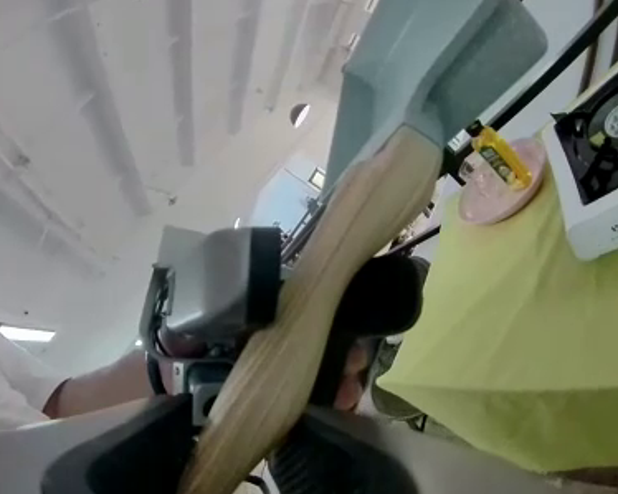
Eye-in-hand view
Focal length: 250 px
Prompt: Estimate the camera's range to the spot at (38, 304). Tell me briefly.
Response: About 7.4 feet from the camera.

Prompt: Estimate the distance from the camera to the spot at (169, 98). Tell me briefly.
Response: Approximately 10.9 feet.

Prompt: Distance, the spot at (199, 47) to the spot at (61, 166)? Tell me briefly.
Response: approx 8.6 feet

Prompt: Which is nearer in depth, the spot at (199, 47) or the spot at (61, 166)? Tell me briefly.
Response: Pretty sure it's the spot at (61, 166).

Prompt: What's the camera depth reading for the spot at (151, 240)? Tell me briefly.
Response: About 13.6 feet from the camera.

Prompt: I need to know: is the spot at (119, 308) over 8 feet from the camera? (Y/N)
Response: Y.

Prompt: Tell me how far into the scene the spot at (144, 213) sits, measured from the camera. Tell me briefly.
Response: 13.6 feet or so.

